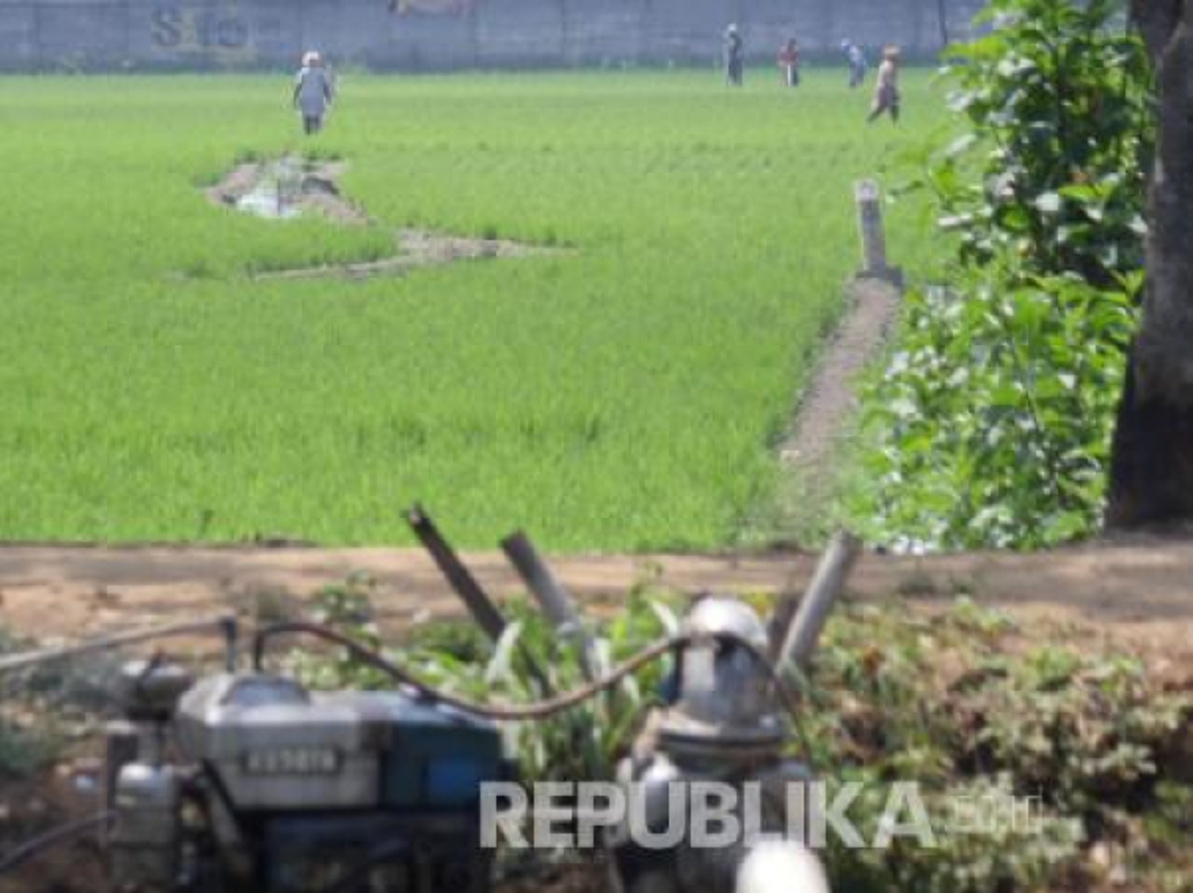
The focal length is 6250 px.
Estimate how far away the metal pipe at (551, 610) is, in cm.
1190.6
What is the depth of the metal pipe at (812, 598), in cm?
1169.5
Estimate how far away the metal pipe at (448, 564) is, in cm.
1183.2
